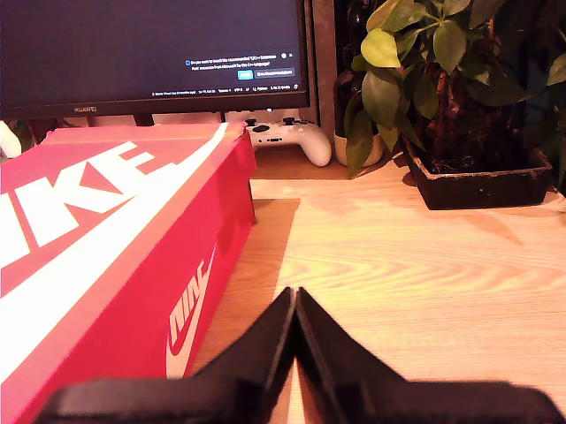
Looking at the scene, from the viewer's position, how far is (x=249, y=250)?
1.319 feet

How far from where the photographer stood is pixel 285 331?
0.322 ft

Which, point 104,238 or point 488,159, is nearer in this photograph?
point 104,238

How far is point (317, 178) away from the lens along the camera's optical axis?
526 millimetres

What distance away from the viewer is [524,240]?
364 millimetres

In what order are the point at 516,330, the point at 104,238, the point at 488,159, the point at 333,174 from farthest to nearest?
the point at 333,174, the point at 488,159, the point at 516,330, the point at 104,238

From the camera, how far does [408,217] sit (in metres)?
0.419

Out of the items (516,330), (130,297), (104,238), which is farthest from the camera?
(516,330)

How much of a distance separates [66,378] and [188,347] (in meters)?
0.122

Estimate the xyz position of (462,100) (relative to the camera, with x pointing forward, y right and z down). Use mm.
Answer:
(423, 183, -117)

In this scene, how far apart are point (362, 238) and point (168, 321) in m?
0.218

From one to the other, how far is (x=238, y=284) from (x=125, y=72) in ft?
0.929

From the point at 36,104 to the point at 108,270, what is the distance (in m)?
0.413

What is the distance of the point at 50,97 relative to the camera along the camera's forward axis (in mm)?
499

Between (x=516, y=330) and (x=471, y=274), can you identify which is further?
(x=471, y=274)

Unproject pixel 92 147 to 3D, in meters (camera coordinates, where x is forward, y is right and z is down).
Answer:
(0.385, -0.186, -0.062)

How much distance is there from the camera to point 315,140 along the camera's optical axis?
0.546 m

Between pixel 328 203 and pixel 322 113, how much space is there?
16.6 centimetres

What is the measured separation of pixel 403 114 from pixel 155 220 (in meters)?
0.280

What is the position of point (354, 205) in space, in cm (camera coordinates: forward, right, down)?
(45.5, 7.5, -0.8)

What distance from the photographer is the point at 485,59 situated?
1.206 feet

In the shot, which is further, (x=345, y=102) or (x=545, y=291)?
(x=345, y=102)

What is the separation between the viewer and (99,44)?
0.452 meters
